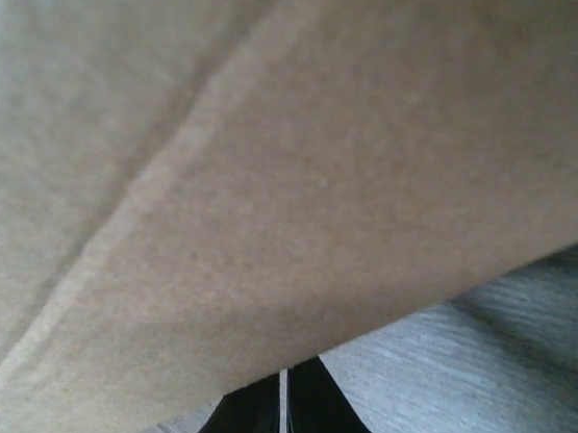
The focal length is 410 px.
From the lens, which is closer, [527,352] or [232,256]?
[232,256]

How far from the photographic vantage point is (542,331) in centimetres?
9.8

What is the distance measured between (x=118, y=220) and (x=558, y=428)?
11.0 cm

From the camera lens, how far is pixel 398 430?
123 mm

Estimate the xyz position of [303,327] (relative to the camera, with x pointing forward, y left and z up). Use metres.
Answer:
(0.061, -0.002, -0.017)

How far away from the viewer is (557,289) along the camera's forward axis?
96 mm

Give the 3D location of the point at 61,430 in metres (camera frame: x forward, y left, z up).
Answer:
(0.077, 0.045, -0.042)

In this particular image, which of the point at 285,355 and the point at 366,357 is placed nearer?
the point at 285,355

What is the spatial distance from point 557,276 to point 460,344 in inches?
1.19

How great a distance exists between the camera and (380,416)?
0.127m

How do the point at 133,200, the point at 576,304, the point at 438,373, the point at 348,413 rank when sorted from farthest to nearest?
1. the point at 438,373
2. the point at 576,304
3. the point at 348,413
4. the point at 133,200

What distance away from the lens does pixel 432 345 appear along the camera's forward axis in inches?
4.57

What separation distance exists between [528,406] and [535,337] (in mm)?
17

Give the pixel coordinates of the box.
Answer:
(258,160)

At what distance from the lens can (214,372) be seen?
0.215ft

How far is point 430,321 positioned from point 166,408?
0.250ft

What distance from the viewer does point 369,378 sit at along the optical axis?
0.130 m

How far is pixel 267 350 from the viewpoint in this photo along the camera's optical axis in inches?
2.50
